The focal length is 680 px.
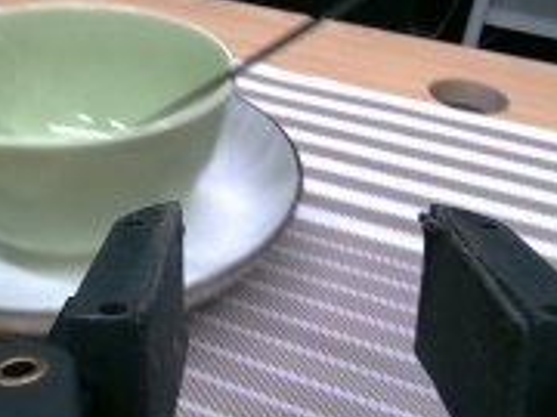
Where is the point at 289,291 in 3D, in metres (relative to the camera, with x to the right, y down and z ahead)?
(0.004, 0.033, 0.260)

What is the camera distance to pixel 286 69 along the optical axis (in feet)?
1.425

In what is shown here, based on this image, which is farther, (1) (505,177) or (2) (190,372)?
(1) (505,177)

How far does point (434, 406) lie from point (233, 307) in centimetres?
7.9

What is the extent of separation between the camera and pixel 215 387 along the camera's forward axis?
0.714ft

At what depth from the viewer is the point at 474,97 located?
42.5 centimetres

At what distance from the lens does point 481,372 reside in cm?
8.4

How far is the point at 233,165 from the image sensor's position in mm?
304

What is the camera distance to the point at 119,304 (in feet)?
0.244

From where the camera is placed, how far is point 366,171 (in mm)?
340

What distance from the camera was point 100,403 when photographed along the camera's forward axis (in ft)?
0.237

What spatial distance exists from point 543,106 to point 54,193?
1.068 ft

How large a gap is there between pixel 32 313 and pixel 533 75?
38.4cm

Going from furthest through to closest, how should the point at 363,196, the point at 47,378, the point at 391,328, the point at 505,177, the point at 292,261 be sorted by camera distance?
the point at 505,177 → the point at 363,196 → the point at 292,261 → the point at 391,328 → the point at 47,378

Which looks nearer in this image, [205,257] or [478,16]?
[205,257]

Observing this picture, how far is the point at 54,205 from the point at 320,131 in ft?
0.625

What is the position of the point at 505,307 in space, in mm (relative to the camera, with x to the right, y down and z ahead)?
(26, 11, 78)

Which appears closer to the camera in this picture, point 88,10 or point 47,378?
point 47,378

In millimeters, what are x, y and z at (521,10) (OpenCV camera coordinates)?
(610, -497, 1742)

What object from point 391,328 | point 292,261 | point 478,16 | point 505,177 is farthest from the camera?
point 478,16

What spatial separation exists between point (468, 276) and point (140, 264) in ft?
0.138

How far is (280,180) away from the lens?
27.6cm

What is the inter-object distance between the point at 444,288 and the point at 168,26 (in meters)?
0.215
